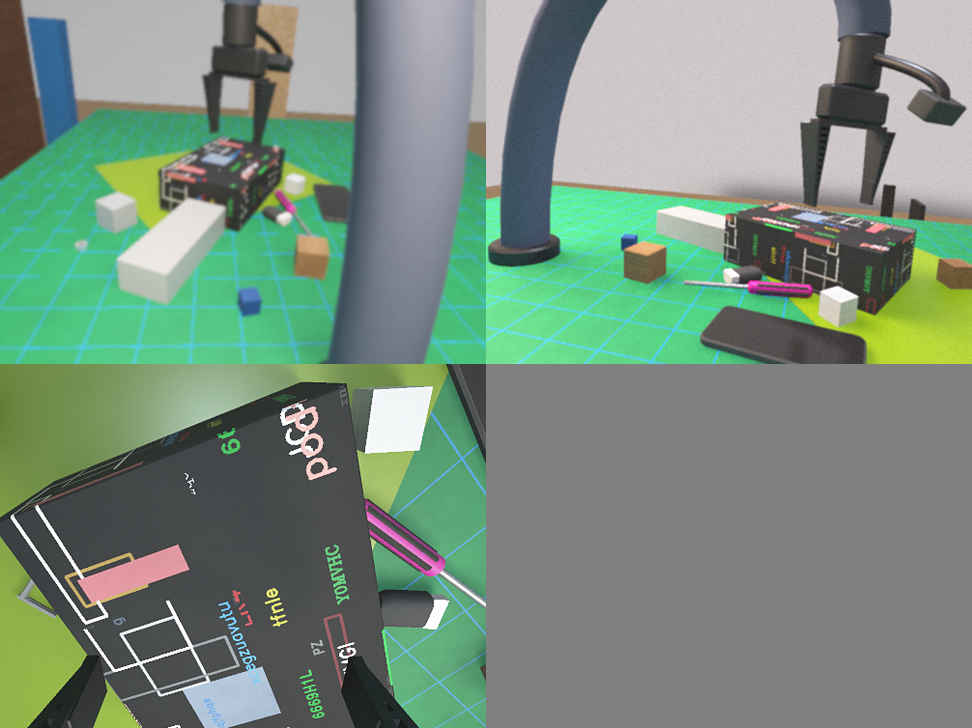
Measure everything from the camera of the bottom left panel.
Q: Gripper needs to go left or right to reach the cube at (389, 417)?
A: right
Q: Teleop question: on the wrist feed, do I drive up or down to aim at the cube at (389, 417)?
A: up
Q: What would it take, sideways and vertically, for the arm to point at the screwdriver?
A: right by 0.115 m, then up by 0.017 m
